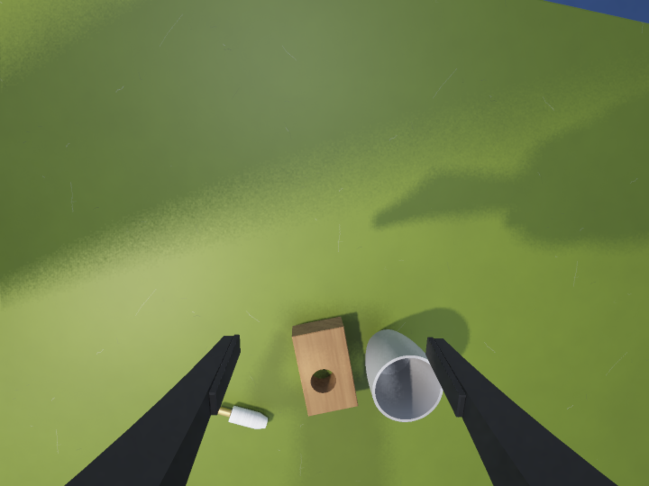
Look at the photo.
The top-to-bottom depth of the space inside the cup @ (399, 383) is 49 mm.
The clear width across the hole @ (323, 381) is 19 mm.
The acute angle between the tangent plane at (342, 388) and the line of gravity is 90 degrees.
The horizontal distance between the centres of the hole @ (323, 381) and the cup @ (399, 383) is 53 mm.
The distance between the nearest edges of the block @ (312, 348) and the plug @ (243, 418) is 33 mm.
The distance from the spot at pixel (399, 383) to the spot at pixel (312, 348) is 71 mm.
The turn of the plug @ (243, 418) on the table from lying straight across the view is 19 degrees.
